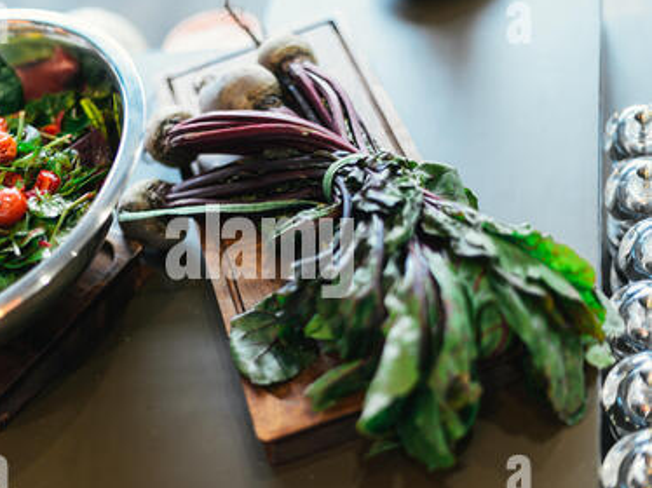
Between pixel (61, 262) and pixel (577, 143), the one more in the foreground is pixel (61, 262).
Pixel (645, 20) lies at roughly 1082mm from the camera.
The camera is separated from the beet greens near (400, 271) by 768mm.
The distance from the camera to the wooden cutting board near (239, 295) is 866mm.
